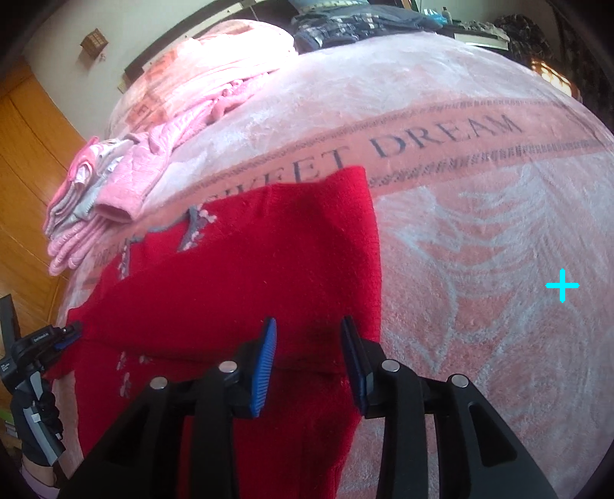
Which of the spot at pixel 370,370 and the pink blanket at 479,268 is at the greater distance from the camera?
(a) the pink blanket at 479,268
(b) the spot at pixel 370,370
a
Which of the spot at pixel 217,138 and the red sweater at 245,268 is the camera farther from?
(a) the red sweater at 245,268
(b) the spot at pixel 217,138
b
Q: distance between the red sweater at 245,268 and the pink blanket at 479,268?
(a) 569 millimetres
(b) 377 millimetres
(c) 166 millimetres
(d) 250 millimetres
c
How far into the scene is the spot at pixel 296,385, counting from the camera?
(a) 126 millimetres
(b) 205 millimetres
a
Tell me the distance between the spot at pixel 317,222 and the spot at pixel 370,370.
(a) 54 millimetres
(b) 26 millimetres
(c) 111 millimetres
c
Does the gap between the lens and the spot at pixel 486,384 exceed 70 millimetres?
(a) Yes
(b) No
a
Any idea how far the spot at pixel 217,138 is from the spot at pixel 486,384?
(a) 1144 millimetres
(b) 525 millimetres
b
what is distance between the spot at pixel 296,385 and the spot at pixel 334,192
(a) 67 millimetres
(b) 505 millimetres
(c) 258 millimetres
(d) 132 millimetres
d
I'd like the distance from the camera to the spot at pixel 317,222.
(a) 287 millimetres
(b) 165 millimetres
b
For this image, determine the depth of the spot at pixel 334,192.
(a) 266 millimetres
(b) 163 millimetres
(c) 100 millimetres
b
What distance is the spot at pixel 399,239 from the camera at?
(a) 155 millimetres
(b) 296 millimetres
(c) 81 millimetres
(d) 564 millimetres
a
